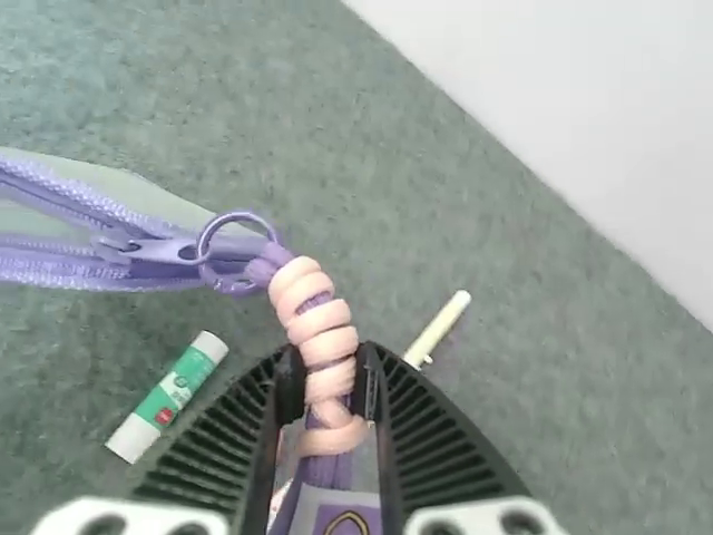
- Give the 3D distance separating the surface at (234, 173) and the surface at (396, 444). Give it in mm.
- 313 millimetres
- Please determine how far apart the surface at (78, 438) and the surface at (306, 159) are. Give it in mm.
- 242 millimetres
- between the surface at (426, 363) and the surface at (670, 375) which is further from camera
- The surface at (670, 375)
- What's the depth of the surface at (645, 198) in this frame? Give it in mm.
- 431 millimetres
- Say the depth of the surface at (234, 173). Give it in mm.
- 371 millimetres
- From the camera's point of view, is the surface at (306, 159) more than 600 millimetres away?
- No
- I want to know how far the surface at (78, 438) is from the camera. Give it in mm.
- 275 millimetres
- Find the distance between the surface at (396, 444) and the camera. Give it in mm.
- 93 millimetres
